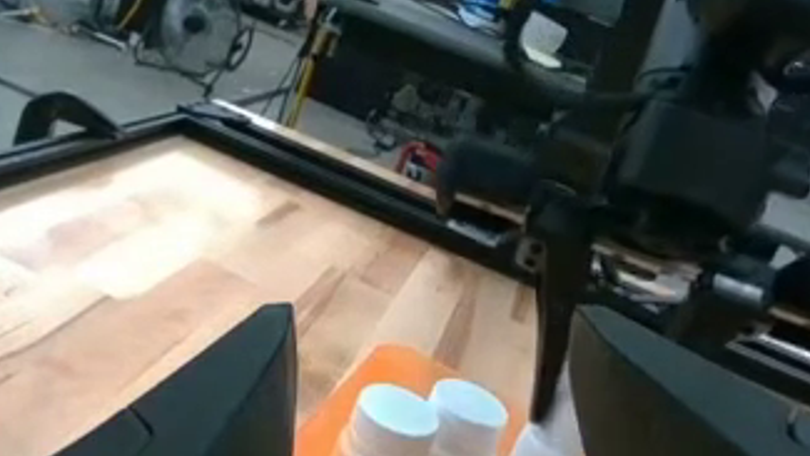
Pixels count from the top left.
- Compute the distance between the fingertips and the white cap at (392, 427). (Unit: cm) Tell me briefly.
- 22.3 cm from the fingertips.
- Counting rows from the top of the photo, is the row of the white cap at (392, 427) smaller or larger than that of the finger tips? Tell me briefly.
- The row number is larger for the white cap at (392, 427).
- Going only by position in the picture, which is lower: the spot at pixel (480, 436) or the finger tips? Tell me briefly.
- The spot at pixel (480, 436) is lower in the picture.
